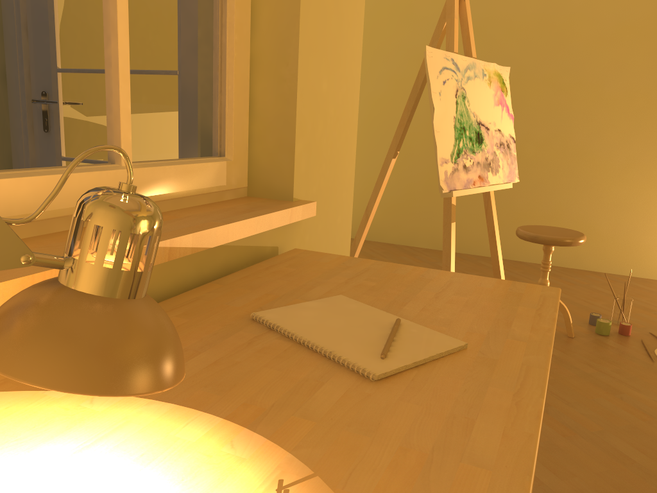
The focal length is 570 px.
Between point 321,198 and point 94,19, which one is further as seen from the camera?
point 321,198

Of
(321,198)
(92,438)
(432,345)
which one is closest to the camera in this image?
(92,438)

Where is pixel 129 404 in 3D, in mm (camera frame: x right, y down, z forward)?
(-238, 188, 681)

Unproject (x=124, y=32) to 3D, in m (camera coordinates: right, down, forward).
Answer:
(-0.40, -0.42, 1.11)

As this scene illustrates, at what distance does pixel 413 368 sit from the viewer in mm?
819

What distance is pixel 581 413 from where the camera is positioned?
87.0 inches

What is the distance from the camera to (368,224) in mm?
3738

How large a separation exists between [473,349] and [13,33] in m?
0.89

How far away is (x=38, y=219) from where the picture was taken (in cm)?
97

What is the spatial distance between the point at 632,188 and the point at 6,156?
14.4 feet

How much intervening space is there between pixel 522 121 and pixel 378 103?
1218mm

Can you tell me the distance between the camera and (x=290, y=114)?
59.8 inches

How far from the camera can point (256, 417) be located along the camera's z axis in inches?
26.2

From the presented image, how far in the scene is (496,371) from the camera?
2.71 feet

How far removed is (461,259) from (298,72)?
11.2 feet

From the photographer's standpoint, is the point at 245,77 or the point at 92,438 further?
the point at 245,77

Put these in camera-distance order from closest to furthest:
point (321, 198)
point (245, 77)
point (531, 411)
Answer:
1. point (531, 411)
2. point (245, 77)
3. point (321, 198)

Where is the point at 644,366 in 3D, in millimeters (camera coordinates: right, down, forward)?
(1493, 568, 2688)

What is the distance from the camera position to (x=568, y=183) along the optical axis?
446 centimetres

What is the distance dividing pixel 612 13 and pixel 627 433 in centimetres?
329

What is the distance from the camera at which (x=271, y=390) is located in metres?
0.73

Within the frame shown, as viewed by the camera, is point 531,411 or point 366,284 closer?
point 531,411

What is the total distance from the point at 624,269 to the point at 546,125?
4.15 feet
